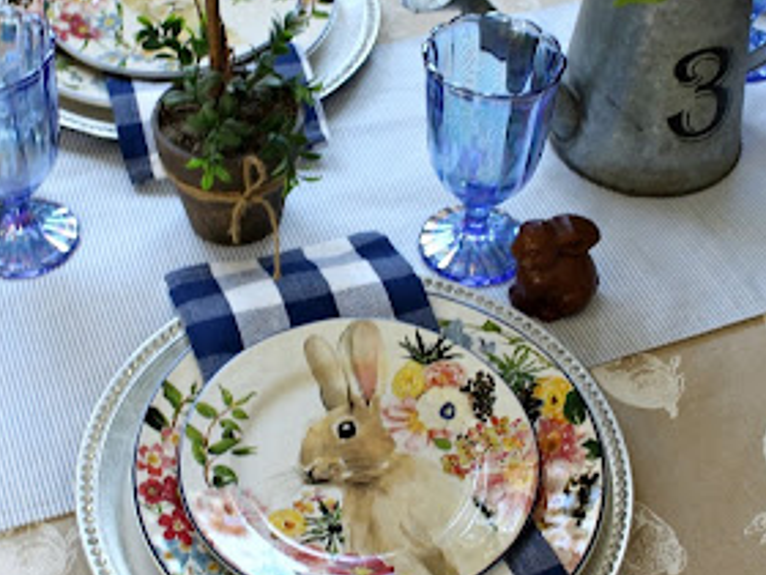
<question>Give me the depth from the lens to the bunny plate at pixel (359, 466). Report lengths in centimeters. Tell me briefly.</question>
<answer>Roughly 98.5 centimetres.</answer>
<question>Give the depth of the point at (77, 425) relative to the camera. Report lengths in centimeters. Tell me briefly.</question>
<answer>104.9 centimetres from the camera.</answer>
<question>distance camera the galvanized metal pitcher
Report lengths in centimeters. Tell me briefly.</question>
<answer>Approximately 115.3 centimetres.</answer>
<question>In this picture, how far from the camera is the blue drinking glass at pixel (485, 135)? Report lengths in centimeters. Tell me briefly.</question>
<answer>Somewhere near 107.3 centimetres.</answer>
